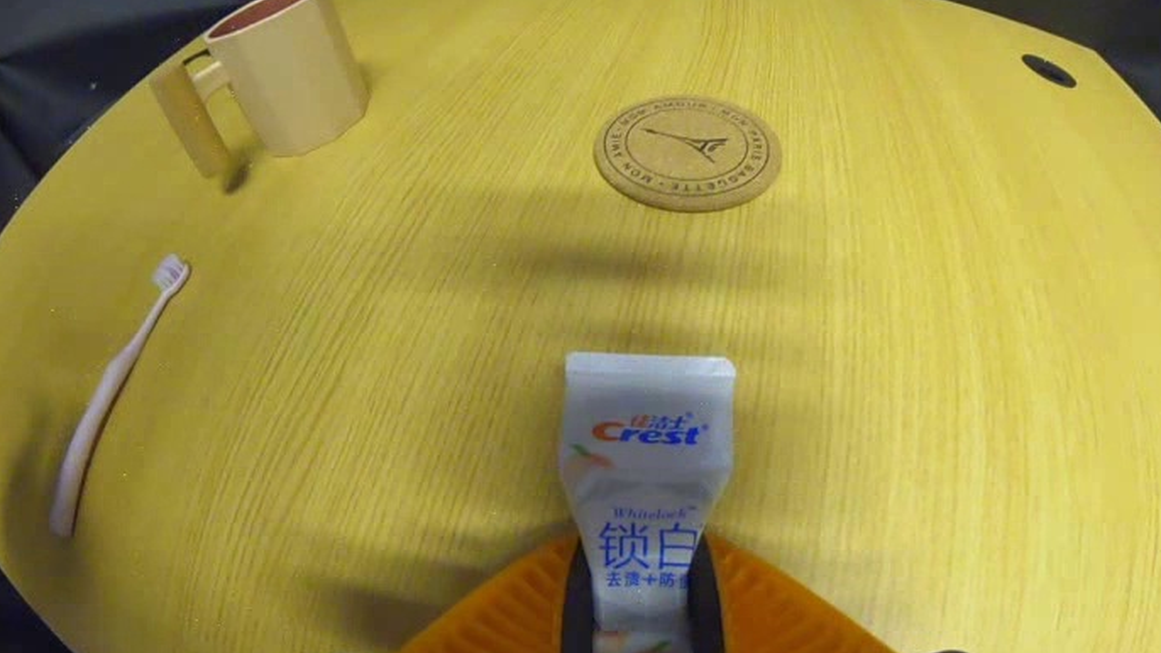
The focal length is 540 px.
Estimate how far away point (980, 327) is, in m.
0.190
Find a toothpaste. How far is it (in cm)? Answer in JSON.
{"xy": [652, 493], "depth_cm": 12.9}
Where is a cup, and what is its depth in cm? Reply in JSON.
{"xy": [283, 66], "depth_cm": 22.0}
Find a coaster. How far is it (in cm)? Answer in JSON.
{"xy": [689, 154], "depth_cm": 25.4}
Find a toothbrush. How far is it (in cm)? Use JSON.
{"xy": [170, 273], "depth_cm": 21.0}
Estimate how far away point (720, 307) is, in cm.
20.1
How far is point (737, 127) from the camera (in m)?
0.267
